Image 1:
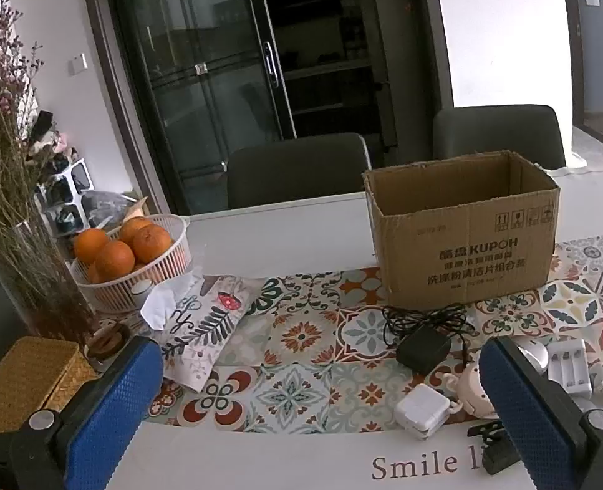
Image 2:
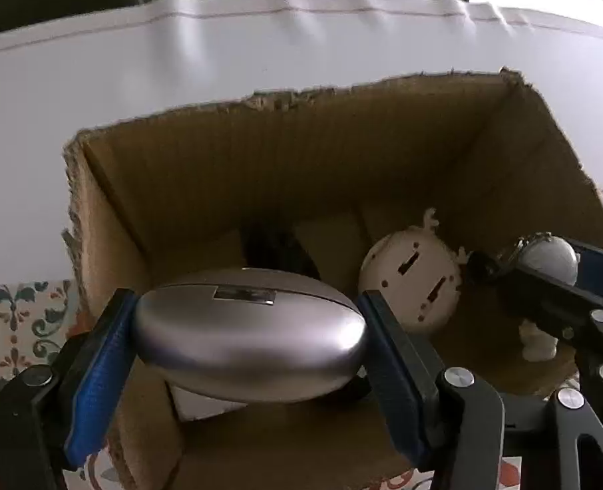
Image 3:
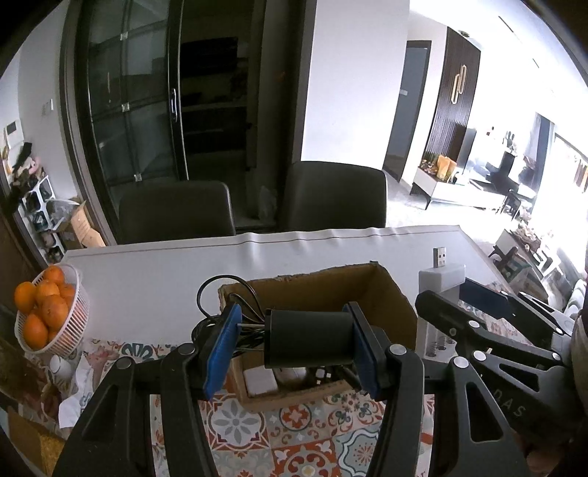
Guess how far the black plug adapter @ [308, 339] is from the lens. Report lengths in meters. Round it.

0.1 m.

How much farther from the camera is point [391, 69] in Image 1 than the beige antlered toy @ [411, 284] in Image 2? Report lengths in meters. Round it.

1.4 m.

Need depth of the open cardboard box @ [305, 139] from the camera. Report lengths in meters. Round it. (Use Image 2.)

0.2 m.

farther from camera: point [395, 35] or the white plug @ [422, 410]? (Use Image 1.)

Point [395, 35].

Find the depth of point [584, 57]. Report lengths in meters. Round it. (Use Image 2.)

0.5 m.

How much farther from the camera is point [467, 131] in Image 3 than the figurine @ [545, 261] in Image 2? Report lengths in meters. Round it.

1.8 m.

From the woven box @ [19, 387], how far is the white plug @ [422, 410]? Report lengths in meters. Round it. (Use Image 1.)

0.5 m.

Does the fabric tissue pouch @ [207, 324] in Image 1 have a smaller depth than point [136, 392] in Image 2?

No.

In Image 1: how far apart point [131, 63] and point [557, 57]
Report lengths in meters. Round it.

2.0 m.

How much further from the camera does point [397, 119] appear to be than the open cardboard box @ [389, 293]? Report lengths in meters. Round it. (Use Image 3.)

2.6 m.

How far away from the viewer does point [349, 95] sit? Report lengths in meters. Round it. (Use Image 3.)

1.1 m.

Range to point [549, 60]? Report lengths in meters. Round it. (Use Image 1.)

1.3 m.

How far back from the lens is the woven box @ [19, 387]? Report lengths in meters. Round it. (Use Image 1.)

0.4 m.

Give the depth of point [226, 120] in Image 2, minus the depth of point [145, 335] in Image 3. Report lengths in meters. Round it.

-0.2 m.

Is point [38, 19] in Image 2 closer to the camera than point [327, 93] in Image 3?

Yes.

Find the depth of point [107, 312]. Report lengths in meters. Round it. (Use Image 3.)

0.4 m.

